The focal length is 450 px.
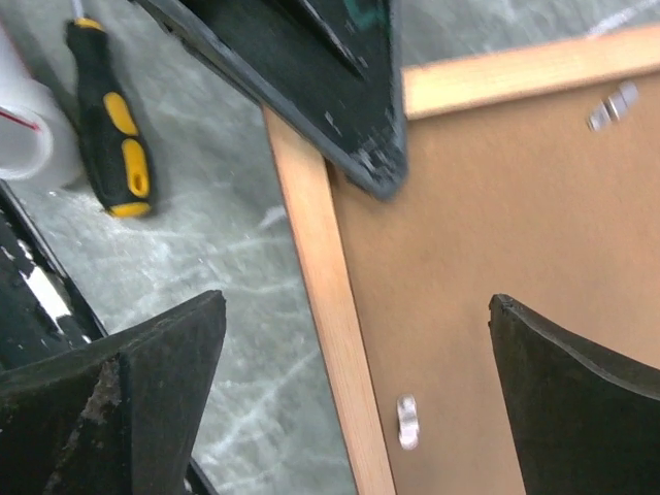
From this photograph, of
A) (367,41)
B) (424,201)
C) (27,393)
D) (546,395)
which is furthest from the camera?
(424,201)

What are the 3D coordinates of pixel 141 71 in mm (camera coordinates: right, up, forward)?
(-105, 99, 260)

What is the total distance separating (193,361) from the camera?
0.126m

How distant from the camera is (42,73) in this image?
0.256 metres

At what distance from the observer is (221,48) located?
0.104 m

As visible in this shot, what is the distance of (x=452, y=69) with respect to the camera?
0.460 ft

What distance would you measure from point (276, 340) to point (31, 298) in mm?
135

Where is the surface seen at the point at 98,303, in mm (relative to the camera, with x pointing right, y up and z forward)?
(-129, -31, 262)

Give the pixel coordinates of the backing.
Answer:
(567, 237)

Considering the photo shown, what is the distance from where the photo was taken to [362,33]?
11.7 centimetres

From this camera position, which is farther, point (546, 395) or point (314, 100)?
point (314, 100)

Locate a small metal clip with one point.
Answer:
(407,421)

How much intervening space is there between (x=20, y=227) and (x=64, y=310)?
0.051 meters

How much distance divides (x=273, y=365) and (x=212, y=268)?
68 mm

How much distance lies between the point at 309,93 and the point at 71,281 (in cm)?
20.8

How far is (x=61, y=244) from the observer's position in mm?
260

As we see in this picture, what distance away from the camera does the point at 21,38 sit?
10.04 inches

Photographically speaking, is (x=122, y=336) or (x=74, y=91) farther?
(x=74, y=91)

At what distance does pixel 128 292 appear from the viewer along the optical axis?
0.865 ft
